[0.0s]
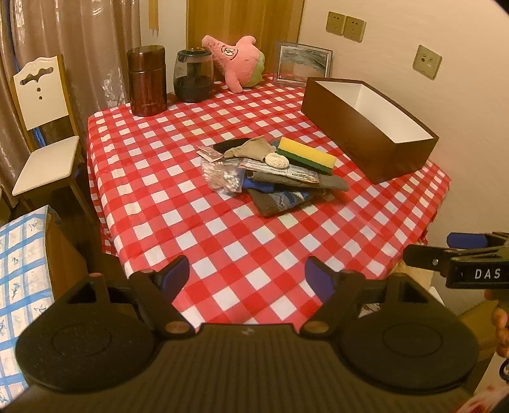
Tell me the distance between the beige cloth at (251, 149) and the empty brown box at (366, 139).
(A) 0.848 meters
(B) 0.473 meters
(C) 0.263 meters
C
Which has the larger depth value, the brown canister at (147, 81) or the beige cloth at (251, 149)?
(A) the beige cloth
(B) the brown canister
B
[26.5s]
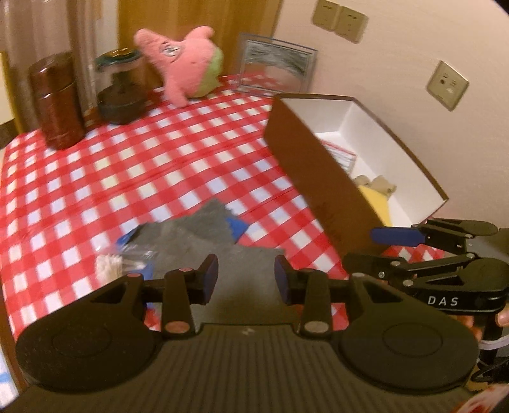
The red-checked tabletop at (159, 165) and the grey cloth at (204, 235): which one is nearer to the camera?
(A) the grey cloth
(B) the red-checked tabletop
A
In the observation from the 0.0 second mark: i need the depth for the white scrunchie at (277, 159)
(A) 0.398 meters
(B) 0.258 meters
A
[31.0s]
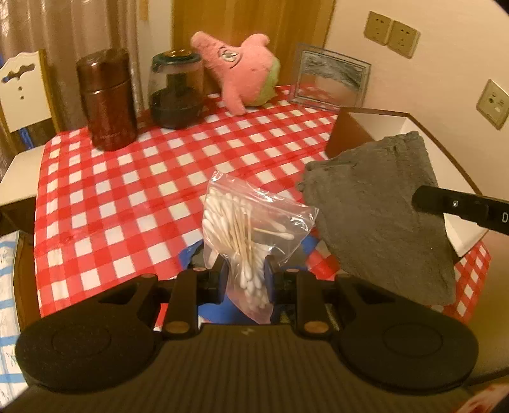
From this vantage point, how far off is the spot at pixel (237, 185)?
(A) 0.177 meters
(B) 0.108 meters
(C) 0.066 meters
A
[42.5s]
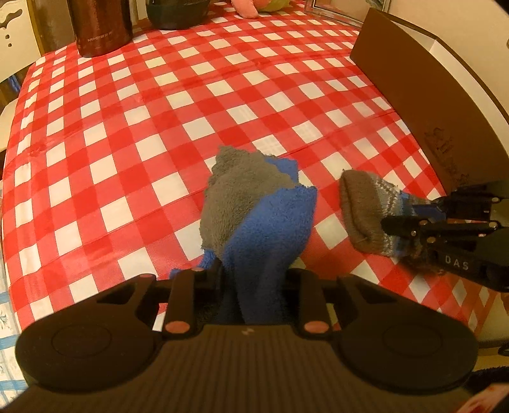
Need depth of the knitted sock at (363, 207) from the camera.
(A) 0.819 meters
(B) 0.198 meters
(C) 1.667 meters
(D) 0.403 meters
B
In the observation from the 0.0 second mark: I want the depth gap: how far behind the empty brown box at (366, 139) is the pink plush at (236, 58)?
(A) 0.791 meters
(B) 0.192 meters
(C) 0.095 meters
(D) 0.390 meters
B
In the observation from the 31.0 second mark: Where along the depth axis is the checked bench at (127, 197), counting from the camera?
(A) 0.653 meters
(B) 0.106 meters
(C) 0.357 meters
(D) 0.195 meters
C
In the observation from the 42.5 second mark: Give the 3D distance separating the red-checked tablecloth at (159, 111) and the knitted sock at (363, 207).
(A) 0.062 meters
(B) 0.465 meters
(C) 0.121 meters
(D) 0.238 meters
D
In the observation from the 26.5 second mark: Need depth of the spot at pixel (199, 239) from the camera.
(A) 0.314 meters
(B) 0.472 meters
A
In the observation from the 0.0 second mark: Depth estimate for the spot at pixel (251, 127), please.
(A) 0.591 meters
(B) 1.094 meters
A
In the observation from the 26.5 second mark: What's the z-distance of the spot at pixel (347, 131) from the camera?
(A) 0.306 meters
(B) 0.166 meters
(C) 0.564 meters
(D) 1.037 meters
C
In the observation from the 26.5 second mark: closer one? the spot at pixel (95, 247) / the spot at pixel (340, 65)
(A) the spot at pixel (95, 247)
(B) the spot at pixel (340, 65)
A
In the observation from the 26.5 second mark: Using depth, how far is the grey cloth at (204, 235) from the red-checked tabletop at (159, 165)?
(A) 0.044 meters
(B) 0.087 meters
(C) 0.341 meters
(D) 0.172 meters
D
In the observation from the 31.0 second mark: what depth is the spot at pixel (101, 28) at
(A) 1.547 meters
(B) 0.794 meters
B
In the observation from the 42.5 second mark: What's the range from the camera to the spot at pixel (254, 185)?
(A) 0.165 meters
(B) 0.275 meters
A
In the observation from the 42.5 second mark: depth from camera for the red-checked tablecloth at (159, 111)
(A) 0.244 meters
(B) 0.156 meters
A
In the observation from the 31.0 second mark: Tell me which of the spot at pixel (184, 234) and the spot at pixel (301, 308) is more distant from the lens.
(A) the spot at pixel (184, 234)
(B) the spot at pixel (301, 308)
A
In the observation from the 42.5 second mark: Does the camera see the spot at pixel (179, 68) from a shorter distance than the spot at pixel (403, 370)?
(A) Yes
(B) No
B
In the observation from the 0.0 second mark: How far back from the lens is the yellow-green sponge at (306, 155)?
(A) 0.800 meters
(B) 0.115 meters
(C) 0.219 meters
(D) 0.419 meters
D
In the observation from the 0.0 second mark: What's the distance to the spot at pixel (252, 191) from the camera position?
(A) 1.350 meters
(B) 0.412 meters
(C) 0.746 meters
B
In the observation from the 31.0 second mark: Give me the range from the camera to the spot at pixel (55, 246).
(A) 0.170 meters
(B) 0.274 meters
B
